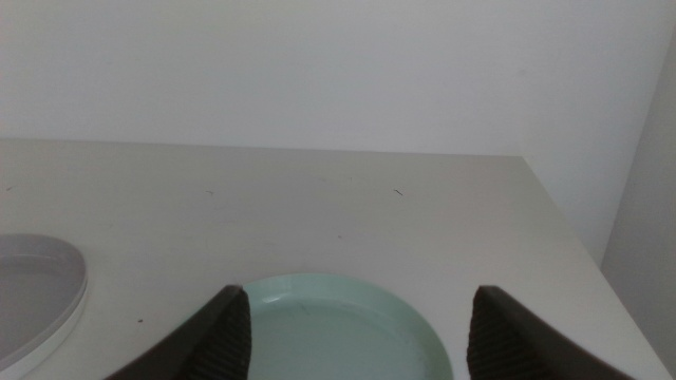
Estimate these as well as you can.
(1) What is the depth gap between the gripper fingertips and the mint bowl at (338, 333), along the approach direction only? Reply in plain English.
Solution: Close to 7.2 inches.
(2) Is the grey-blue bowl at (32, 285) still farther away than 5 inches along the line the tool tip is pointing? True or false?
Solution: true
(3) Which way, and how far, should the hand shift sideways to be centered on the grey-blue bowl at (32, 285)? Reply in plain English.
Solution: Roughly 10.0 inches to the left.
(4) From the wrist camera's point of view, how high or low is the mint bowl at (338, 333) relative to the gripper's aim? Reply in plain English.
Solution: I'd say 5.5 inches down.
